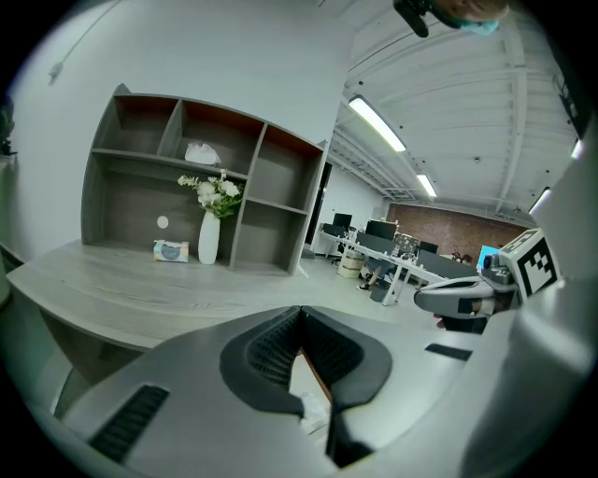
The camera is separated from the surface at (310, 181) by 57.1 centimetres.
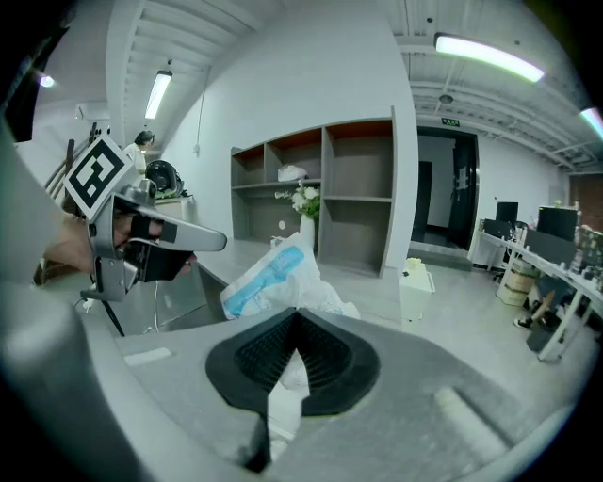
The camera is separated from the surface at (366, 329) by 6.6 centimetres.
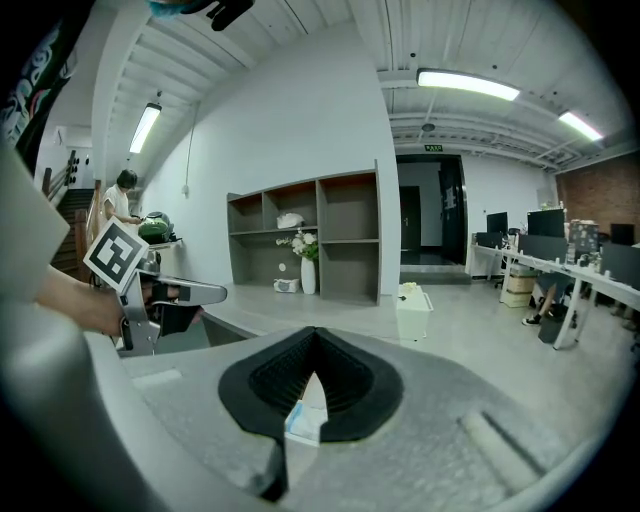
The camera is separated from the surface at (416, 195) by 325.7 centimetres.
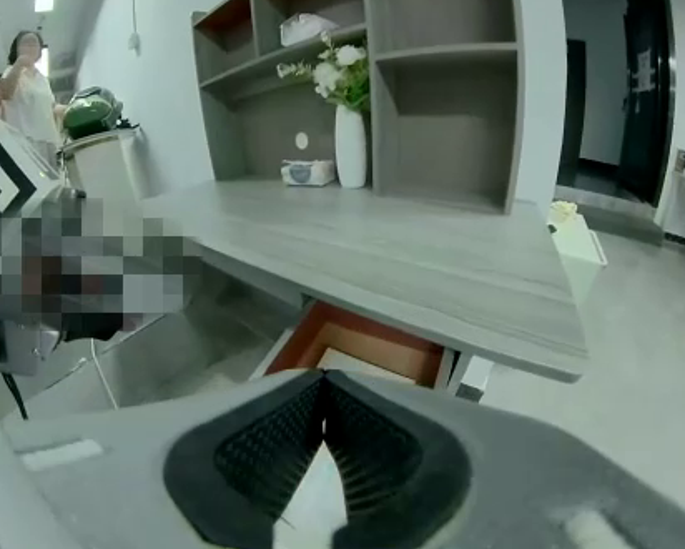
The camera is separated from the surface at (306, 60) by 48.7 centimetres.
